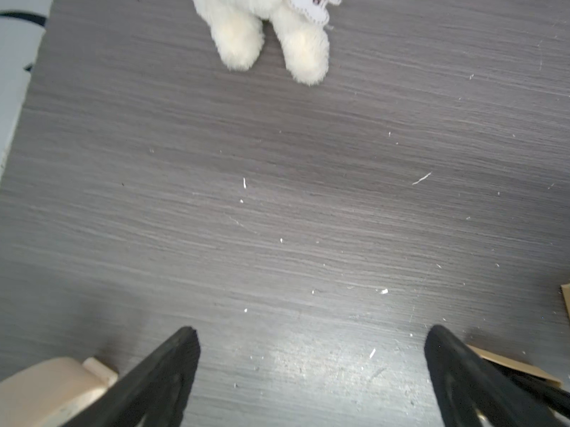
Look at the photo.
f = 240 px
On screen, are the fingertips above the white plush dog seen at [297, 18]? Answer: No.
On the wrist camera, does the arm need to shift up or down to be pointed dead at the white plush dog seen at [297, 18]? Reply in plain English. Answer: Move up in the image.
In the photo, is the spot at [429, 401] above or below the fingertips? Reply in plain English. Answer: The spot at [429, 401] appears below the fingertips in the photo.
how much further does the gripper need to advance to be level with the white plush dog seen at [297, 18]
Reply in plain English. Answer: Around 193 millimeters to go.
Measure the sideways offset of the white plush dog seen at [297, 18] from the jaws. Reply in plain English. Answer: Something like 9 millimeters left.
